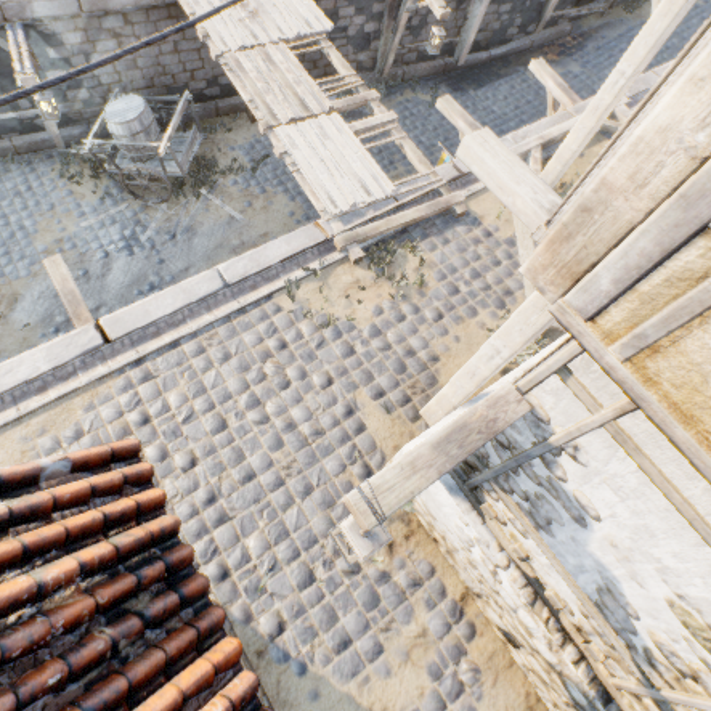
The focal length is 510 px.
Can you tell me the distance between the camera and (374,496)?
345 centimetres

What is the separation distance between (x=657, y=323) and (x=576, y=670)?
4050mm

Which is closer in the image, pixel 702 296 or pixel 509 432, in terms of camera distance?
pixel 702 296

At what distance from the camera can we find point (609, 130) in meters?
10.1

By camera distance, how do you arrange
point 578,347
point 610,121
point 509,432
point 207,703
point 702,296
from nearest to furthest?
point 702,296 → point 207,703 → point 578,347 → point 509,432 → point 610,121

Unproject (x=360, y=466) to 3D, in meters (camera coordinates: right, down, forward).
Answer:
(0.03, 1.33, 6.58)

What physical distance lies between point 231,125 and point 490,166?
36.0ft

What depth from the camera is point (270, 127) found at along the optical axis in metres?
8.39

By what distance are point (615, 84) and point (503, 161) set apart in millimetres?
4654

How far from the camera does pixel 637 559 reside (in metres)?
3.98

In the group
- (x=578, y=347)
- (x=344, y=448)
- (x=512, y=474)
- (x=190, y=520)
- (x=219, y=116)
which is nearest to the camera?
(x=578, y=347)

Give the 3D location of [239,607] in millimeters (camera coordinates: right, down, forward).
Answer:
(-1259, 2649, 5724)

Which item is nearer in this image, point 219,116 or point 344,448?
point 344,448

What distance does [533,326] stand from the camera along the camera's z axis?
4.43 metres

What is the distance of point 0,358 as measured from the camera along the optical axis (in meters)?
9.36

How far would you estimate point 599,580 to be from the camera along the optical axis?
4.51 metres

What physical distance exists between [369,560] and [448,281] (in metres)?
4.12

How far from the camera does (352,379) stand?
23.0 ft

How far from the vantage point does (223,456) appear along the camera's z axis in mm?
6292

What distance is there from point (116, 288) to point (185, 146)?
3.45 metres

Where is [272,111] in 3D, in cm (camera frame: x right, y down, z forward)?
(-146, -426, 843)

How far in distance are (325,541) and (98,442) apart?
2.92 meters
